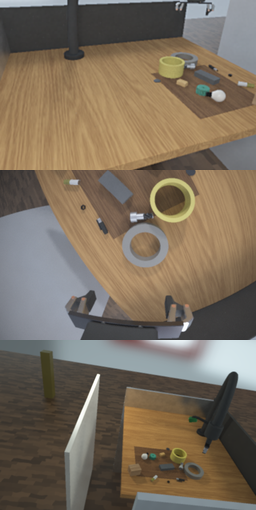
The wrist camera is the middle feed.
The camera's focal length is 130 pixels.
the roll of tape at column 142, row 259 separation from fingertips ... 0.185 m.
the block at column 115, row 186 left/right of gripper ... Left.
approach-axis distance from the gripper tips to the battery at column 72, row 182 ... 0.181 m.
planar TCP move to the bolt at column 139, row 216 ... 0.001 m right and 0.079 m up.
